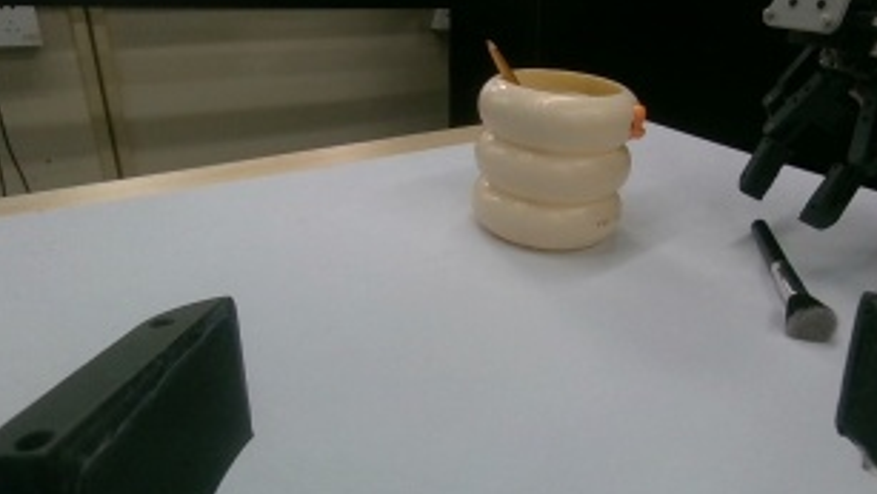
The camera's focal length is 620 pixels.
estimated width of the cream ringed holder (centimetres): 9.7
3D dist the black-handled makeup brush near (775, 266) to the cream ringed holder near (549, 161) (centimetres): 15.9
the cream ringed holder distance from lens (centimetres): 37.0
